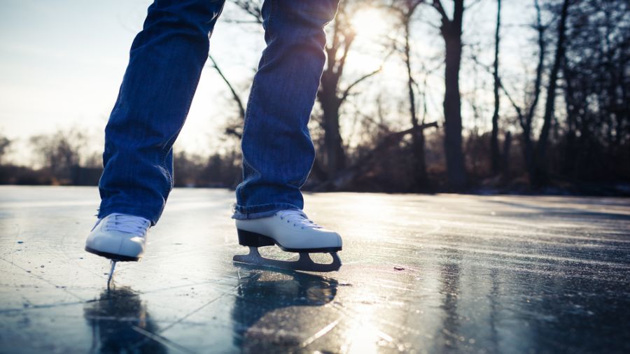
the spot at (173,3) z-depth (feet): 5.1
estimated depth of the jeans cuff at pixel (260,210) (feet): 5.2
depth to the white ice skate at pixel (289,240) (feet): 4.9
